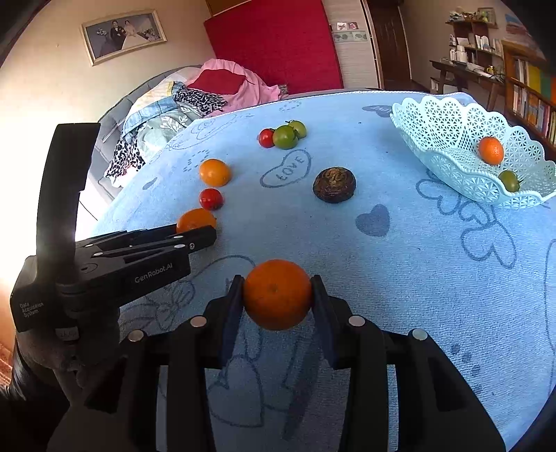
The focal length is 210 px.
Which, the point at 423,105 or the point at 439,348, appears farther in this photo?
the point at 423,105

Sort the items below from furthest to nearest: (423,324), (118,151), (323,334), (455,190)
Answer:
(118,151), (455,190), (423,324), (323,334)

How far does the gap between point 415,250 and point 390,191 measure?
0.229ft

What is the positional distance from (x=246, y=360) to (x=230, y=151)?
301 millimetres

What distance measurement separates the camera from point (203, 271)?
18.4 cm

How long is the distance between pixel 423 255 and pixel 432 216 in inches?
1.69

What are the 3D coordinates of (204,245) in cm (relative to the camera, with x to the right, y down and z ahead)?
(-6.1, 1.5, 17.6)

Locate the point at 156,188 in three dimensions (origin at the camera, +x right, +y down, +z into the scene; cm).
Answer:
(-20.1, -6.7, 32.0)

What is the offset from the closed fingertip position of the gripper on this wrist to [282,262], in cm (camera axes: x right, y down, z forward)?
(0.3, -1.8, -1.4)

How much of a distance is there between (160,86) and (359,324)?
6.040 ft

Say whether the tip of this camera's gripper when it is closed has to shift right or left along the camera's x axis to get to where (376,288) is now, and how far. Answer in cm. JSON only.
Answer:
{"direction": "right", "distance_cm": 6.8}

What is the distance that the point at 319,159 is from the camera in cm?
24.7

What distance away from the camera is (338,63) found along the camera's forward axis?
217.1cm

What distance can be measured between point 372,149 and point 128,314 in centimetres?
33.7

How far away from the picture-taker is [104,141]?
1152mm

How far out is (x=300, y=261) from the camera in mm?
164

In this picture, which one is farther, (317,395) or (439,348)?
(317,395)

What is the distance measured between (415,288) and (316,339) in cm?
7.6

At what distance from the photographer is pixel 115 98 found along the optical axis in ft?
4.091

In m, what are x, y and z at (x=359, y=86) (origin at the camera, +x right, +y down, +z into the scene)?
(1.246, -2.113, 2.490)

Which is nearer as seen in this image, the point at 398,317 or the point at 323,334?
the point at 323,334

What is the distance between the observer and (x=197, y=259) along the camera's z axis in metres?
0.194

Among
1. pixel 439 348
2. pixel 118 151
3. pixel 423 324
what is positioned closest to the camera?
pixel 439 348

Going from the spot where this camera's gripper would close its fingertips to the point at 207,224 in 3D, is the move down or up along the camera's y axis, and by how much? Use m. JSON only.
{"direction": "up", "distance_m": 0.040}

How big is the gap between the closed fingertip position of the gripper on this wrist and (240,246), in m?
0.072

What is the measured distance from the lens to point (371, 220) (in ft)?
0.552

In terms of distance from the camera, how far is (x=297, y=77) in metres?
2.420
